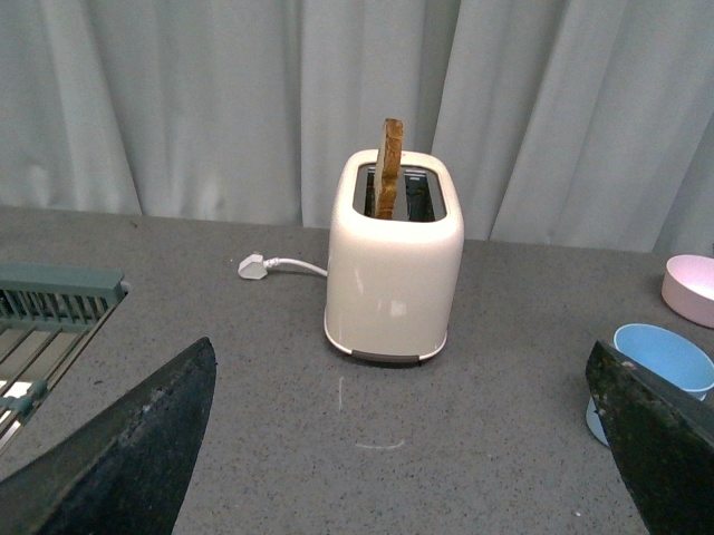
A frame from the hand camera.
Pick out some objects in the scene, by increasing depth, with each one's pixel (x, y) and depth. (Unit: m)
bread slice: [388, 163]; 0.391 m
light blue cup: [668, 354]; 0.411 m
white toaster: [392, 283]; 0.420 m
green dish rack: [49, 314]; 0.603 m

